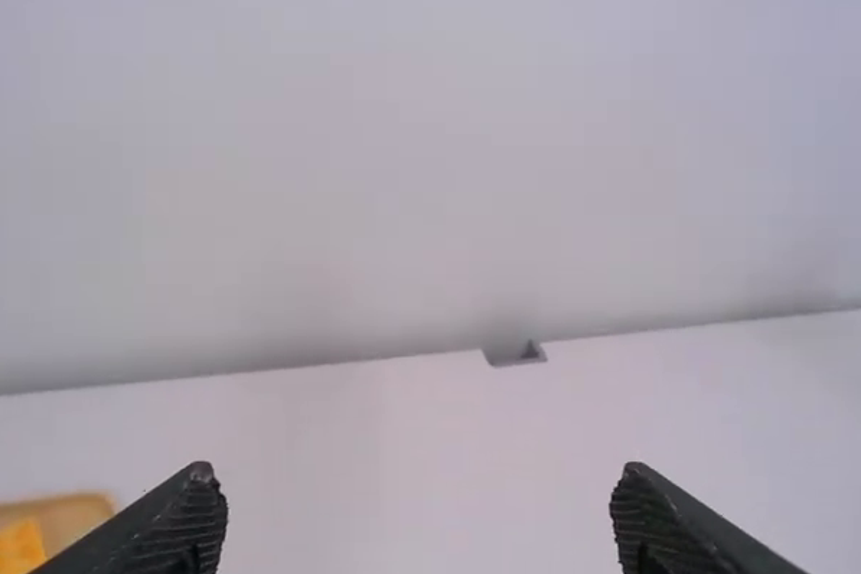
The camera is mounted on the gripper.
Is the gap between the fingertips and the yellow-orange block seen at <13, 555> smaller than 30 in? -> Yes.
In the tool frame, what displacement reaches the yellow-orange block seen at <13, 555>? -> Left 10.0 in, down 9.2 in and forward 6.8 in.
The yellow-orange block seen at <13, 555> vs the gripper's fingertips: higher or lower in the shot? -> Lower.
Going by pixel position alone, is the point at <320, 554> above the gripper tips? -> No.
